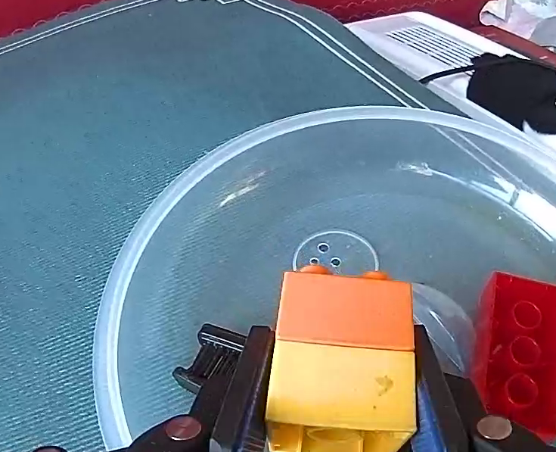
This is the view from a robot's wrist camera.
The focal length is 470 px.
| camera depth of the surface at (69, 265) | 21.4 cm |
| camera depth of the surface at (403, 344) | 9.6 cm |
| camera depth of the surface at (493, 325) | 15.3 cm |
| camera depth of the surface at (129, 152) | 27.4 cm |
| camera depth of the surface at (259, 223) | 21.0 cm |
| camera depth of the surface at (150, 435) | 7.8 cm |
